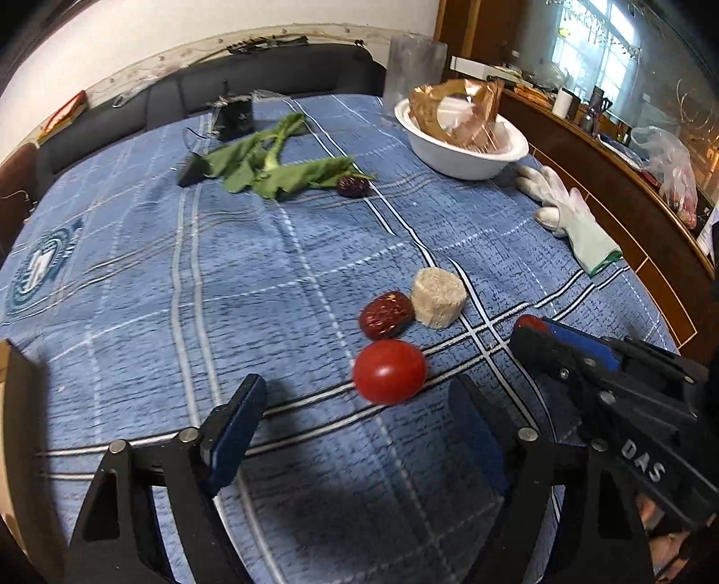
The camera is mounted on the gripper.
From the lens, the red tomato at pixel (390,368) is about 11 cm away.
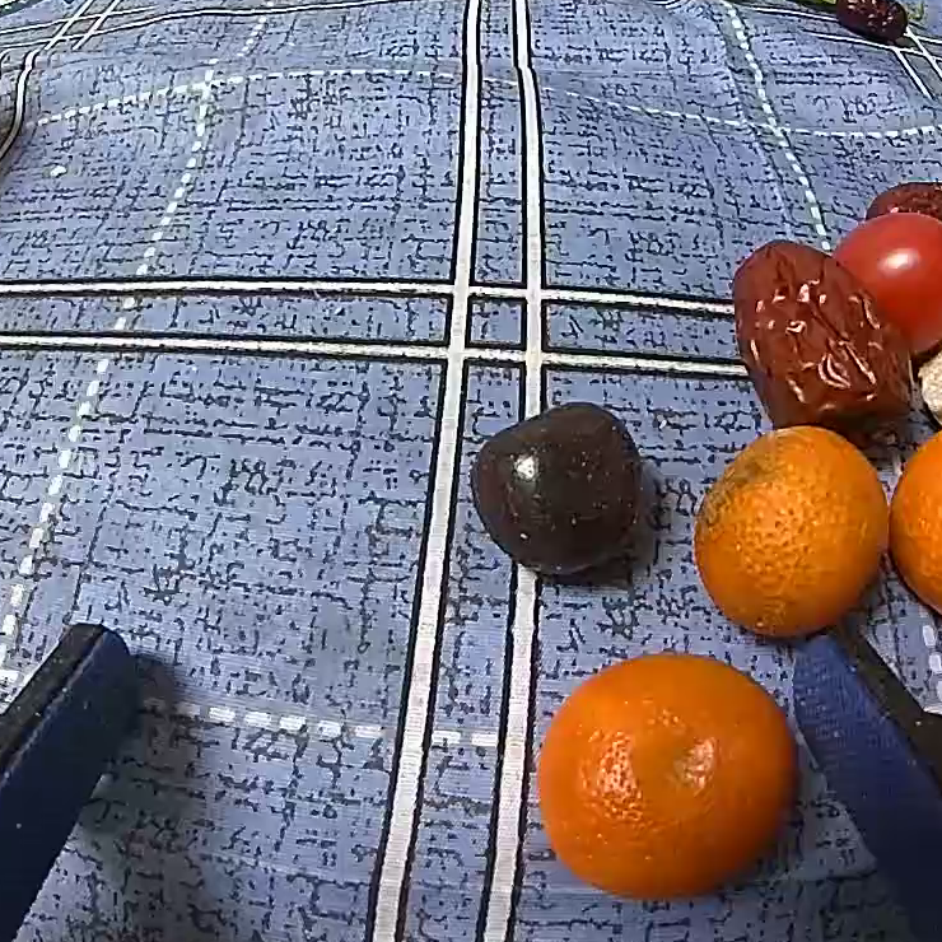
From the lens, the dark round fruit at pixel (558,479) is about 11 cm away.
